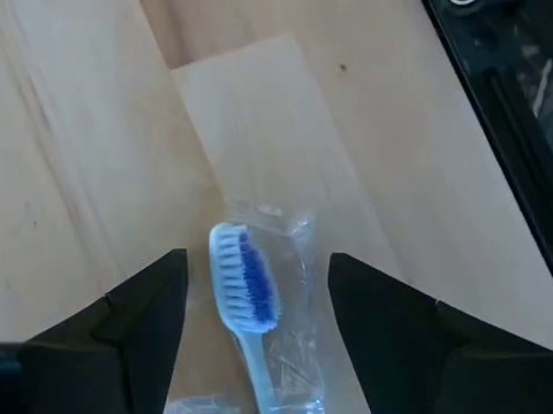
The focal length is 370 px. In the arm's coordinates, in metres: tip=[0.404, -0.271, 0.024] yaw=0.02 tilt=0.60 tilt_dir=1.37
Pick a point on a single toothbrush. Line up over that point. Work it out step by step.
Single toothbrush: pixel (244, 282)
Where the gripper would land: (259, 275)
Error right in the picture ≈ -0.004 m
Error up in the picture ≈ -0.002 m
Picture right, in the arm's axes = (cos(yaw), sin(yaw)) = (cos(0.02), sin(0.02)) = (1.000, 0.020)
Picture up, in the arm's axes = (-sin(yaw), cos(yaw)) = (-0.020, 1.000)
Move = error right × picture right + error up × picture up = -0.004 × (1.000, 0.020) + (-0.002) × (-0.020, 1.000) = (-0.004, -0.002) m
Target = tip + move = (0.404, -0.271) + (-0.004, -0.002) = (0.400, -0.273) m
Length of the move = √((-0.004)² + (-0.002)²) = 0.004 m
Lined up before moving (within 0.02 m)? 0.004 < 0.02, so yes
